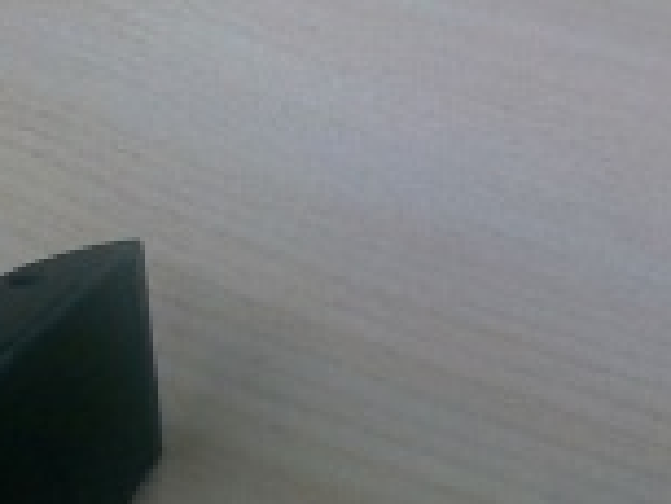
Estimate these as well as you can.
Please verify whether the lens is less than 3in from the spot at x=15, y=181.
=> no
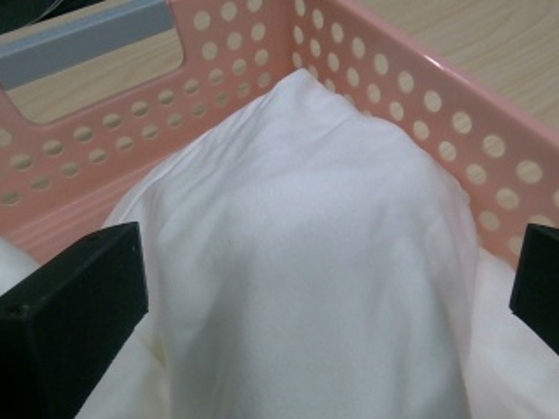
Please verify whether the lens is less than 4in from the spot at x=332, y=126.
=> no
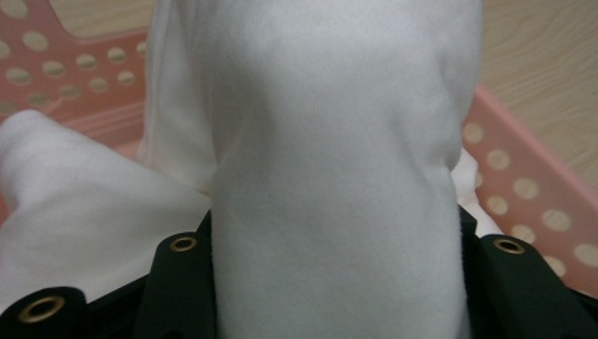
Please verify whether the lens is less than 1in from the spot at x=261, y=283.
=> no
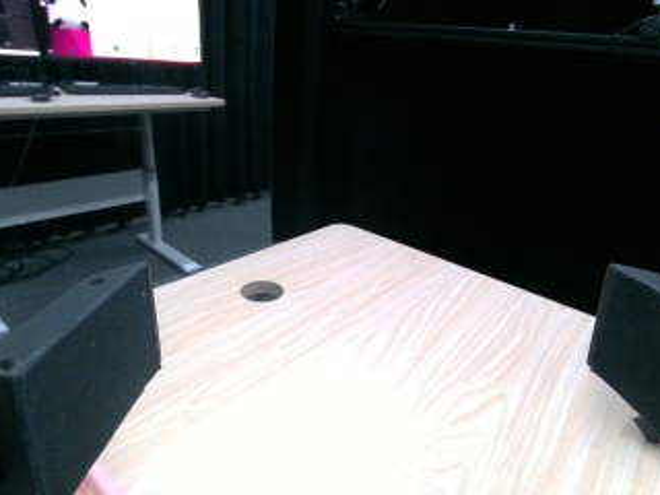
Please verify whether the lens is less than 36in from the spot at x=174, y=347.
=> yes
